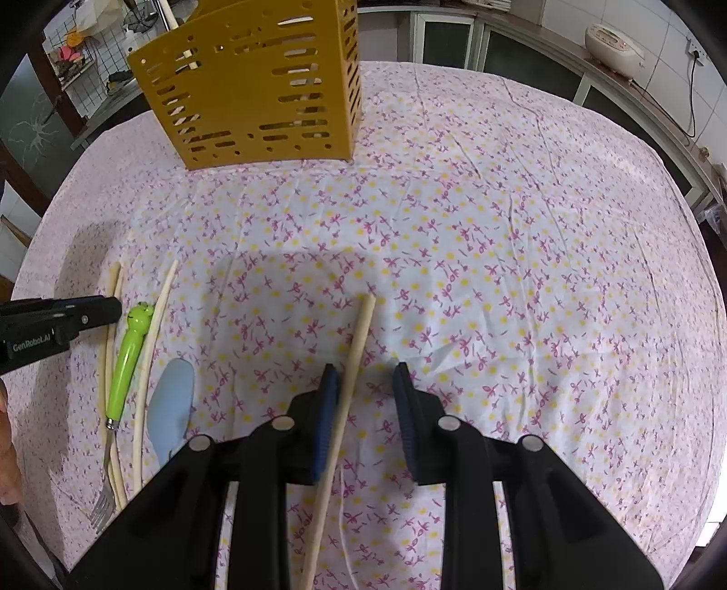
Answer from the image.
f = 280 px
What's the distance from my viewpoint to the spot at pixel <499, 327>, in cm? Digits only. 13.2
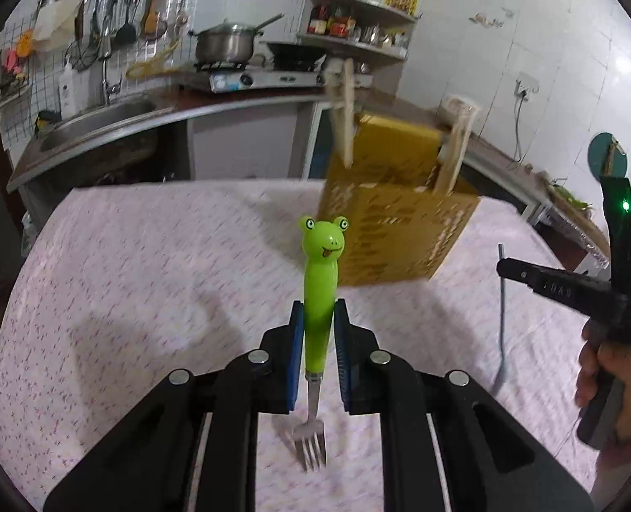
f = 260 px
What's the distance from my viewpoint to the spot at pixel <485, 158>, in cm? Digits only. 89.3
